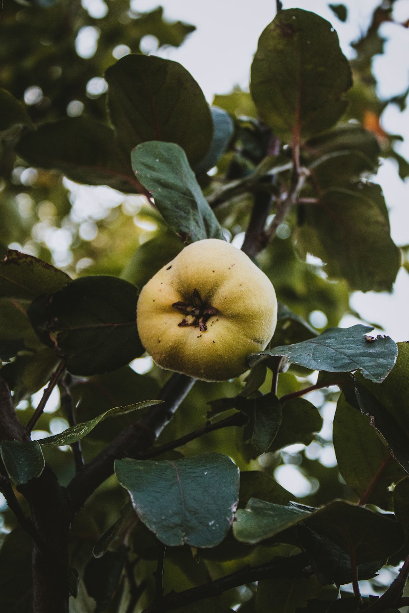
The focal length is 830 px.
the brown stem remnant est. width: 0.022 m
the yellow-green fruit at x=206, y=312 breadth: 0.075 m
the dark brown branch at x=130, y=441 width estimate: 0.018 m
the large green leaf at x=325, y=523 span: 0.084 m
